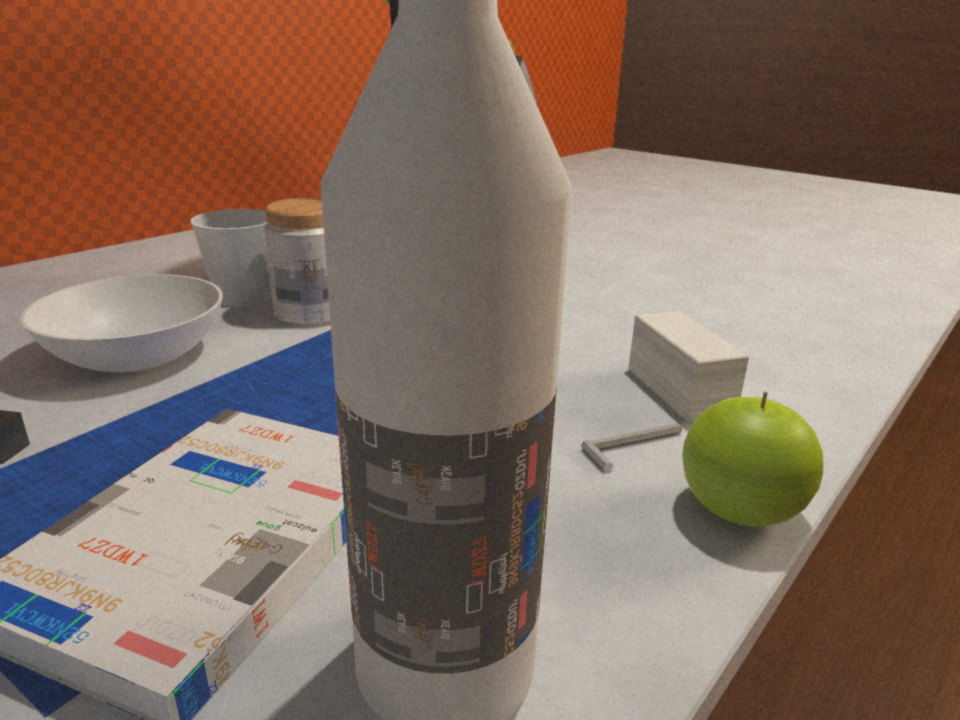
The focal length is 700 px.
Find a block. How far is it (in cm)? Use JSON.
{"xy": [685, 362], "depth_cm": 55.5}
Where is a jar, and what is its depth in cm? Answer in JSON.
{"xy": [297, 261], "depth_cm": 68.7}
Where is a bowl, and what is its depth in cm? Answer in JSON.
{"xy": [124, 317], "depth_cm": 68.9}
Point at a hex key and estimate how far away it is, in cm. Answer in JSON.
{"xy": [624, 440], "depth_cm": 52.6}
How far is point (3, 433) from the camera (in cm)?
48.6
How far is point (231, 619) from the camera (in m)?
0.335
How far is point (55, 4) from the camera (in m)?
0.833
